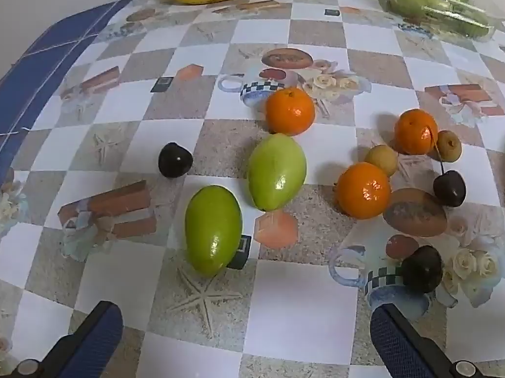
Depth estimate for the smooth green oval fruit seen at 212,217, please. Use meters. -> Depth: 0.178 m.
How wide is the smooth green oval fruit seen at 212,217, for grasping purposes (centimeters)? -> It's about 3.4 cm across.
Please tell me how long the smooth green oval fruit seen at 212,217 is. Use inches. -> Approximately 2.2 in.
